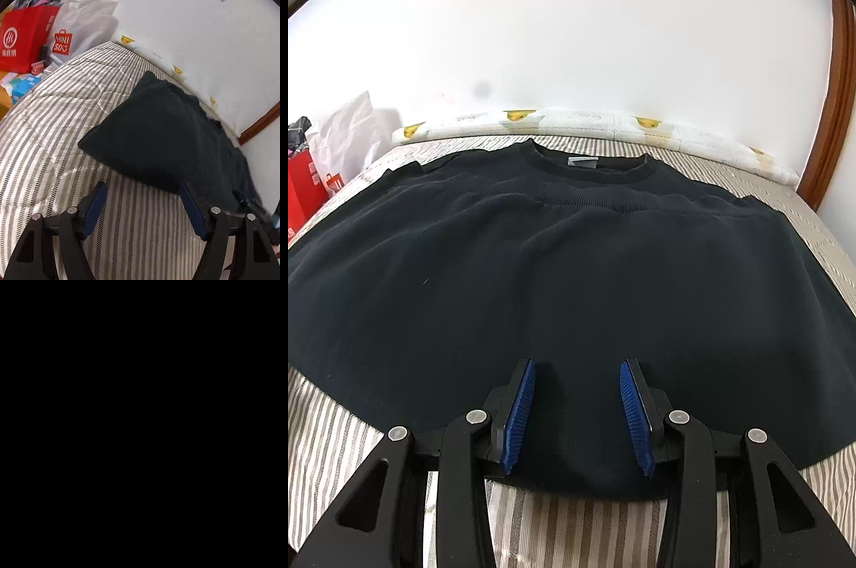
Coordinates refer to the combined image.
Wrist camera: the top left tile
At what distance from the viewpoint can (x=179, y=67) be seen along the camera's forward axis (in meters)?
0.516

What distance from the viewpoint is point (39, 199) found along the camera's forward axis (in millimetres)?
78

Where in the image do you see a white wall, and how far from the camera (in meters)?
(221, 54), 0.428 meters

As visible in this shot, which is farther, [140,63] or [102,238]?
[140,63]

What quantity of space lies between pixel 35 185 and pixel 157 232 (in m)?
0.129

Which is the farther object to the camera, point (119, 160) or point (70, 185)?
point (119, 160)

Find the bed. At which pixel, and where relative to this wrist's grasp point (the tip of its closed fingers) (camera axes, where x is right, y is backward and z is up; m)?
(38, 151), offset (-0.100, 0.029, 0.036)

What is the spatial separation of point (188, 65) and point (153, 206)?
23.20 inches

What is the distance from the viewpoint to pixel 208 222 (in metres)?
0.060

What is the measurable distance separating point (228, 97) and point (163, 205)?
0.711m

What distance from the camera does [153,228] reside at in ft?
0.386

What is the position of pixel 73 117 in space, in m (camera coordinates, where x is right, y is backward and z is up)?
(-0.080, -0.142, 0.028)

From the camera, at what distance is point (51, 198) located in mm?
85

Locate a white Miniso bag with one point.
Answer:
(75,32)

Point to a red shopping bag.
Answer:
[23, 39]

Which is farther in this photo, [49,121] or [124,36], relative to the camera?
[124,36]

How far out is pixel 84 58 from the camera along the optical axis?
0.773 ft

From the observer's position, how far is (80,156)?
0.399 feet

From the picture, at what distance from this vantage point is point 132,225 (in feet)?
0.357

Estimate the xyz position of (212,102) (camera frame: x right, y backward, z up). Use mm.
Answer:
(360, -575, 194)

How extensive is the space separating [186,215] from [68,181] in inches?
5.86
